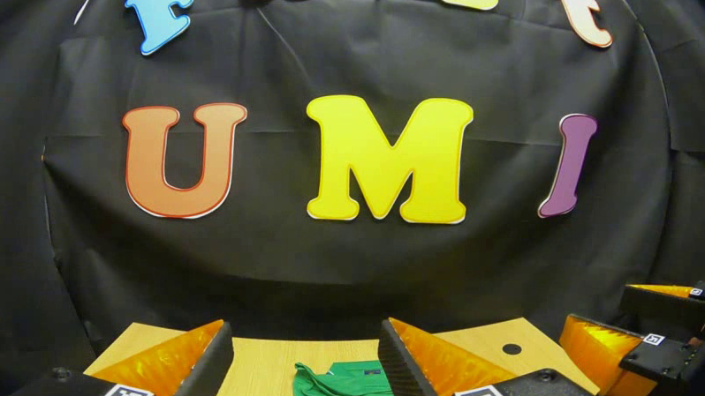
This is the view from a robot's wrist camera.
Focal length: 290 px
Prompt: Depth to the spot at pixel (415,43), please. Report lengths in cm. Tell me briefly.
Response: Looking through the camera, the spot at pixel (415,43) is about 52.0 cm away.

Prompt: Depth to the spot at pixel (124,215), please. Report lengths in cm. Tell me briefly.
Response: Looking through the camera, the spot at pixel (124,215) is about 45.6 cm away.

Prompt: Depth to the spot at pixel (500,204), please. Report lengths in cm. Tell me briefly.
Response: Looking through the camera, the spot at pixel (500,204) is about 56.1 cm away.

